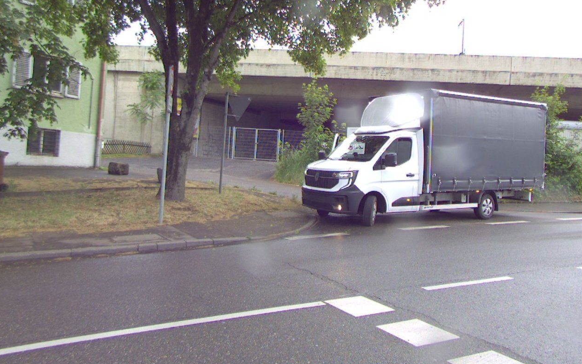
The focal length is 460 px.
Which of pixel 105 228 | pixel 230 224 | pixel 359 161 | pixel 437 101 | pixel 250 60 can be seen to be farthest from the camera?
pixel 250 60

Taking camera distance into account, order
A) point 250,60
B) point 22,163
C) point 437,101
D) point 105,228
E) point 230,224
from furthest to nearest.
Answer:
point 250,60, point 22,163, point 437,101, point 230,224, point 105,228

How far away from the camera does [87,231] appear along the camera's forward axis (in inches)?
319

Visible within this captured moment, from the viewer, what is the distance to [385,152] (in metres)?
10.7

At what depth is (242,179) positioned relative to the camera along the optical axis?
62.5 ft

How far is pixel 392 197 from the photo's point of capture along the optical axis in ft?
36.6

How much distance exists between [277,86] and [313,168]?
22.7 metres

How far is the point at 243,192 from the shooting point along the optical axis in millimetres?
13186

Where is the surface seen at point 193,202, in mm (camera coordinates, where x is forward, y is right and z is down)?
(10888, -2335, 481)

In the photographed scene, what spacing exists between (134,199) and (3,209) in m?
2.67

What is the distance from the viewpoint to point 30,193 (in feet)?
34.5

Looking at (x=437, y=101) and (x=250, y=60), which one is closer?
(x=437, y=101)

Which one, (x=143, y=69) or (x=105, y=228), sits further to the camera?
(x=143, y=69)

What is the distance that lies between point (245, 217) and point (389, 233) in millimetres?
3537

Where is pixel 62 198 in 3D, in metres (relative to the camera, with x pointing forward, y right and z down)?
(10.35, -5.29, 0.38)

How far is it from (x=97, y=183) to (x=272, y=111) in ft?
116

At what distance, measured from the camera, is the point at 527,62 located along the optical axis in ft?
94.8

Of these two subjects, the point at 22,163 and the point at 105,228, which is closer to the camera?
the point at 105,228

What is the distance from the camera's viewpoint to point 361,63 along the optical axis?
29.7 meters

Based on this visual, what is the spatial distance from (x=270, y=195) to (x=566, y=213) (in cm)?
872

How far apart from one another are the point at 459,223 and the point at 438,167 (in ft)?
4.96

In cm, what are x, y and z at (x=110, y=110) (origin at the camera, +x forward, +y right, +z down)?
(3172, -1287, -490)

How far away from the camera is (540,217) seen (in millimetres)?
12845
